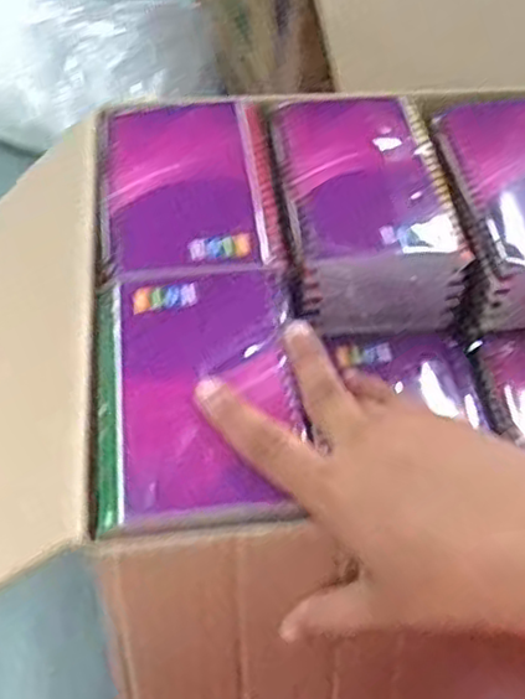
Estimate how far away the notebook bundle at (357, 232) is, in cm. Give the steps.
Edges: (368, 95), (366, 335)
Physical size ≈ 13.8 cm
Size in the image = √((368 - 366)² + (335 - 95)²) = 240 px
Focal length ≈ 850 px
Depth = focal length · physical size / size in the image = 850 · 13.8 / 240 = 48.9 cm
